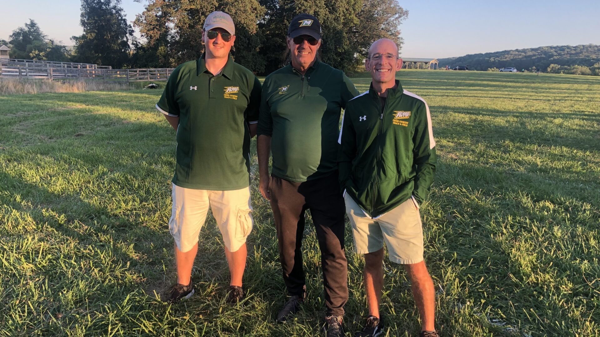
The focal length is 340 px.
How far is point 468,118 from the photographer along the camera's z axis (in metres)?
12.1

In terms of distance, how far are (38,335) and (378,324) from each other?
245 cm

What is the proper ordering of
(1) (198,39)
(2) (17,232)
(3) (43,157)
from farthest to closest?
1. (1) (198,39)
2. (3) (43,157)
3. (2) (17,232)

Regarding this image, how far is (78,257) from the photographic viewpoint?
3371 mm

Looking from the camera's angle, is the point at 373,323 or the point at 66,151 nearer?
the point at 373,323

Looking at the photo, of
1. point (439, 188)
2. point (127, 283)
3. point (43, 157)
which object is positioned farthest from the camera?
point (43, 157)

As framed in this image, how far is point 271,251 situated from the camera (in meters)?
3.53

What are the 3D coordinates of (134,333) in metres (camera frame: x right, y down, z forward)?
(-1.21, 1.21, 2.47)

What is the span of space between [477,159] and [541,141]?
281cm

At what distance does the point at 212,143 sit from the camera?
251 centimetres

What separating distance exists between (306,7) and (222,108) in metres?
42.0

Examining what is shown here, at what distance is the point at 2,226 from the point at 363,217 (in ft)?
13.6

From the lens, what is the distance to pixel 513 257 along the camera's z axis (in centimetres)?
320

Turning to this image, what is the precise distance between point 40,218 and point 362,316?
3929 millimetres

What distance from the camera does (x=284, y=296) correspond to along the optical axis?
2.93 meters

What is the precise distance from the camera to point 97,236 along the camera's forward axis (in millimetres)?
3799

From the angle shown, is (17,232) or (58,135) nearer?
(17,232)

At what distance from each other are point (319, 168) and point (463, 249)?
210 centimetres

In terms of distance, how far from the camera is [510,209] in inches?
168

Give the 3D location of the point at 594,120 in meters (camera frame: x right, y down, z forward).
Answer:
(9.83, -1.61, 11.26)

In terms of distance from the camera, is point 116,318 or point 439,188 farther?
point 439,188

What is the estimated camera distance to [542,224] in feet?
12.7

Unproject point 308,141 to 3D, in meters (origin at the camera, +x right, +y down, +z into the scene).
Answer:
(0.06, -0.19, 2.34)
